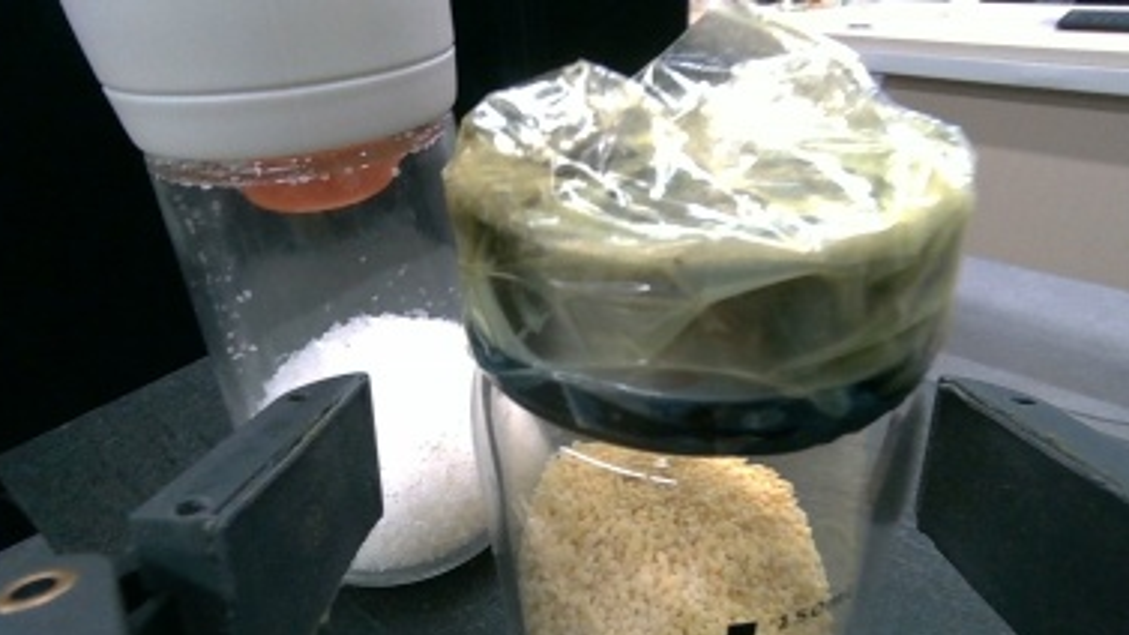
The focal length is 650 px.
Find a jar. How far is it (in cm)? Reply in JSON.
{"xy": [282, 112], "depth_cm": 9.4}
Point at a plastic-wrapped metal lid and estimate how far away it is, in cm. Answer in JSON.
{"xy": [711, 208], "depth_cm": 5.4}
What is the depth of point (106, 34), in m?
0.09
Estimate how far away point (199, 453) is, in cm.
19.6
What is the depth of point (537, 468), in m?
0.07
